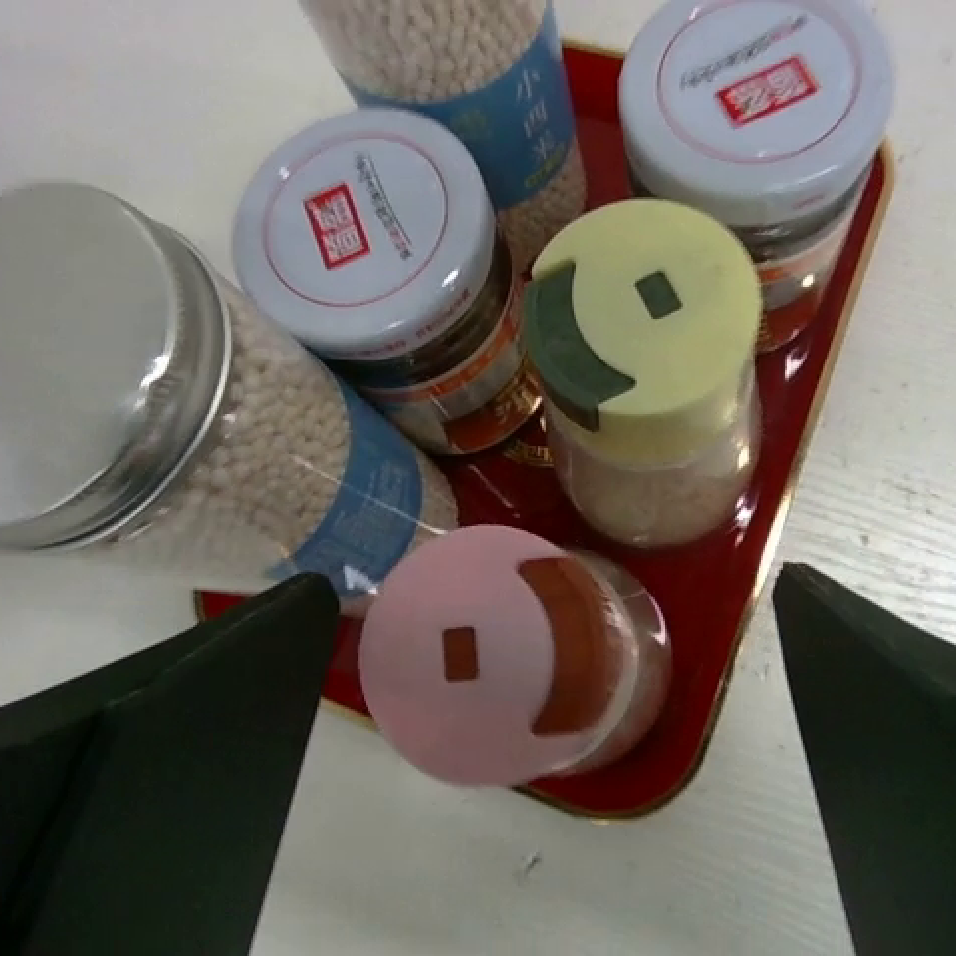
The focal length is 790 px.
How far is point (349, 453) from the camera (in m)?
0.171
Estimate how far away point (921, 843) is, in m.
0.086
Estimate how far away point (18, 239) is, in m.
0.120
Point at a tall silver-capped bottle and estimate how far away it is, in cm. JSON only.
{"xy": [58, 359], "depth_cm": 11.4}
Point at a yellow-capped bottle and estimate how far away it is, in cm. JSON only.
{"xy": [646, 329], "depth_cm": 14.9}
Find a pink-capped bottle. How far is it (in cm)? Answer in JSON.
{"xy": [486, 654], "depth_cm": 13.3}
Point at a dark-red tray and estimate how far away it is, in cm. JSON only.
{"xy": [745, 568], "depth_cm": 23.8}
